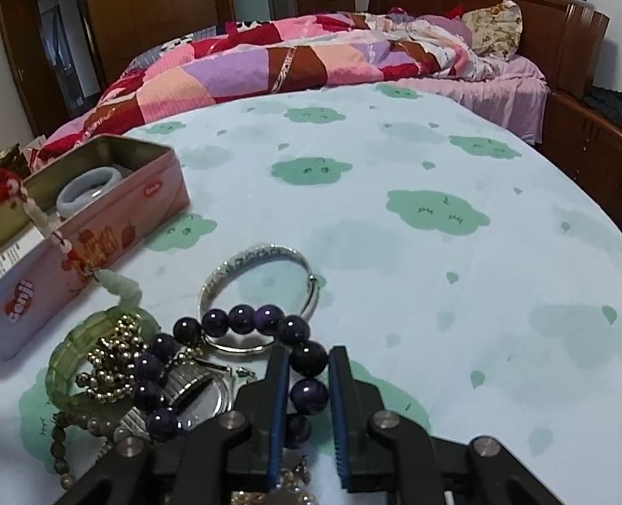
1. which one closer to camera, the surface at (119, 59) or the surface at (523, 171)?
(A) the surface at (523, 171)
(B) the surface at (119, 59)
(A)
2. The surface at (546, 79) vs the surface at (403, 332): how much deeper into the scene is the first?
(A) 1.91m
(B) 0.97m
(B)
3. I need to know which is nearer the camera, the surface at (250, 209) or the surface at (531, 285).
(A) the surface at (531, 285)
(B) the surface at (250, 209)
(A)
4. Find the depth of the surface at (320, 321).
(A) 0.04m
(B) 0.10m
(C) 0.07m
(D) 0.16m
(D)
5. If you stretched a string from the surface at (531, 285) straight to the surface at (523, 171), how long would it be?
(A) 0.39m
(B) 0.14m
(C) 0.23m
(B)
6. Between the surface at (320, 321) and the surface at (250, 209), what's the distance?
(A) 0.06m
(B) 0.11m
(B)
